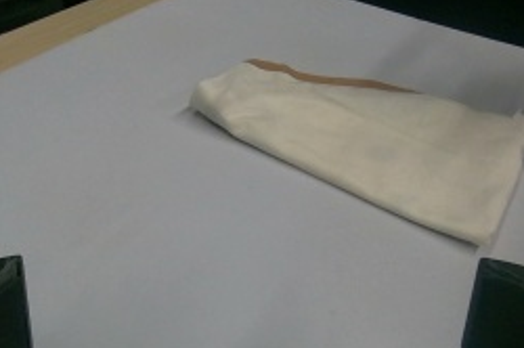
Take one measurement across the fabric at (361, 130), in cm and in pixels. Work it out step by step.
True size ≈ 23.2 cm
Opposite edges: (207, 79), (515, 182)
Size in the image = √((515 − 207)² + (182 − 79)²) = 325 px
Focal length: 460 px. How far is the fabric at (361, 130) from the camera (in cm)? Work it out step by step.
Depth = focal length × true size ÷ size in the image = 460 × 23.2 ÷ 325 = 32.8 cm
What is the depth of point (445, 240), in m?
0.289
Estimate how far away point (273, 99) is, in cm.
36.5
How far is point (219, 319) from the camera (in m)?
0.238
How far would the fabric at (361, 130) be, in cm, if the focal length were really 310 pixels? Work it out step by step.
Depth = focal length × true size ÷ size in the image = 310 × 23.2 ÷ 325 = 22.1 cm
